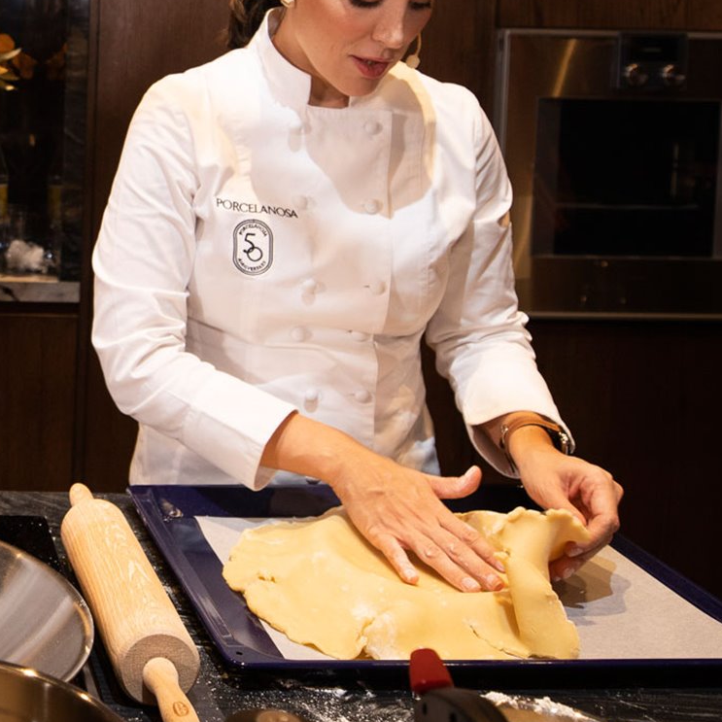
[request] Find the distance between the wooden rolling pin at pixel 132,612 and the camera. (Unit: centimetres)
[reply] I'd estimate 154.3 cm.
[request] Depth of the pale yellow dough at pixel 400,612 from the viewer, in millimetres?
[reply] Estimated at 1653 mm.
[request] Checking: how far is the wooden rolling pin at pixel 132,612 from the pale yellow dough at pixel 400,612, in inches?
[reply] ~9.6 in
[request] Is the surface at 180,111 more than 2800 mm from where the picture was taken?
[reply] no
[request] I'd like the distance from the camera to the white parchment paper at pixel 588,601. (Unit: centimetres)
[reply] 175.8 cm.
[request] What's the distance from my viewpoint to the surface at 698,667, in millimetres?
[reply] Estimated at 1619 mm.
